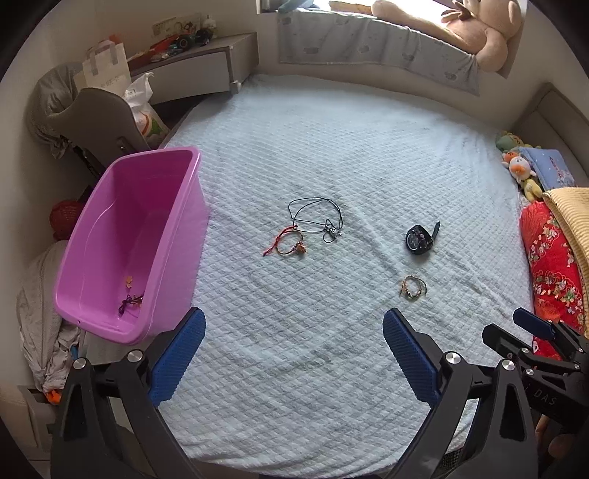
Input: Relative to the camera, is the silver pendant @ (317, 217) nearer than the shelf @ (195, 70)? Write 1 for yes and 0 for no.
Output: 1
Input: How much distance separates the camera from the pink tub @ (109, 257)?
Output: 37.8 cm
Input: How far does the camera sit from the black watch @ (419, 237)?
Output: 44.8 cm
